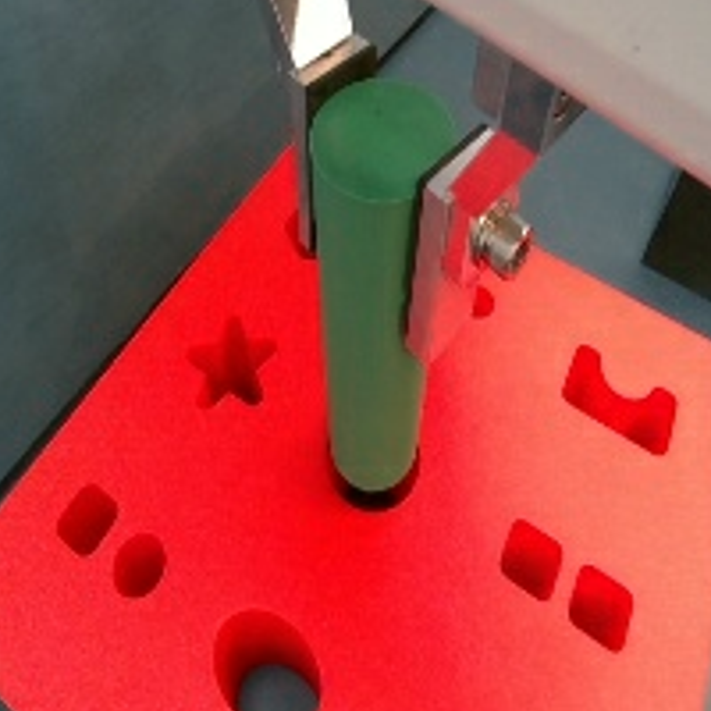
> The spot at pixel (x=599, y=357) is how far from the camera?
Estimated at 23.4 centimeters.
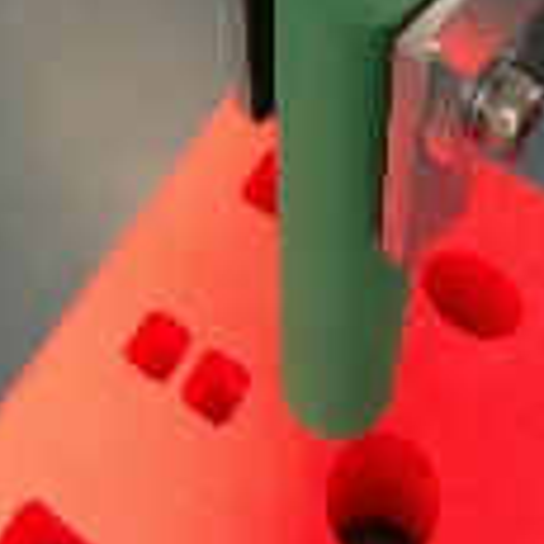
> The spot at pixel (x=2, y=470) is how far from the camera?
Estimated at 24.0 centimeters.
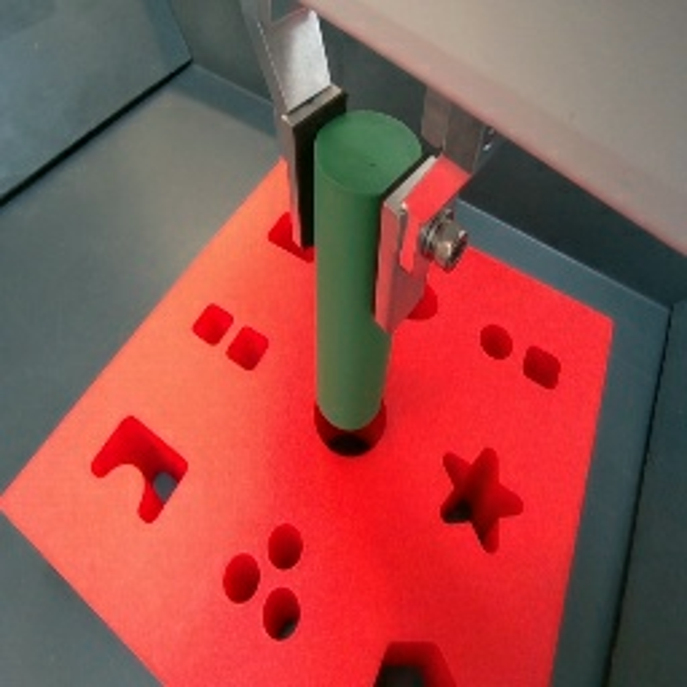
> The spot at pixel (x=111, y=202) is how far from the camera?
Estimated at 35.7 centimeters.
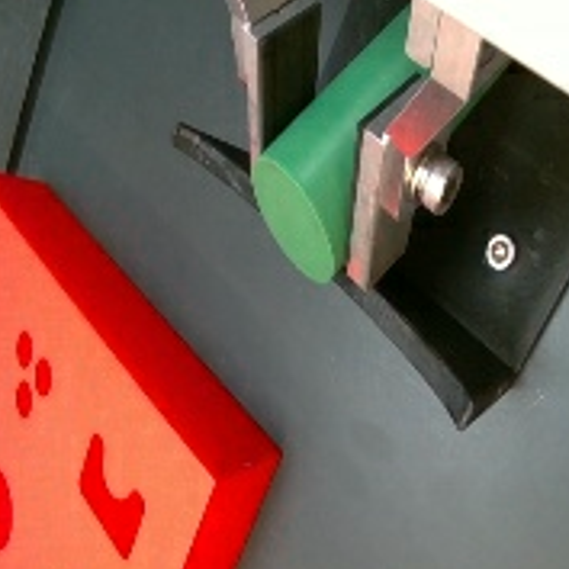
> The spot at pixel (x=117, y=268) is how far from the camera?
Estimated at 30.2 centimeters.
